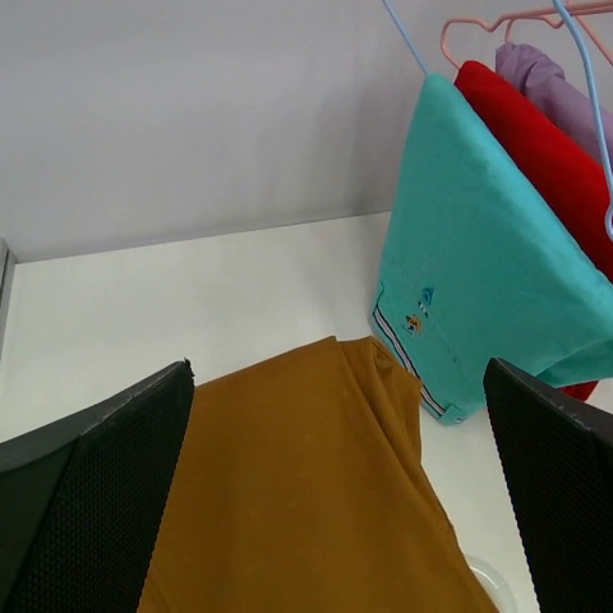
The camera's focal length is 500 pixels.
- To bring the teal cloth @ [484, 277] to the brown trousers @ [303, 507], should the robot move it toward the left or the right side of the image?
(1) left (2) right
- 1
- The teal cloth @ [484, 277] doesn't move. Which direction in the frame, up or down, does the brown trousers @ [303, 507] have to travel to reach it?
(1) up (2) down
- 1
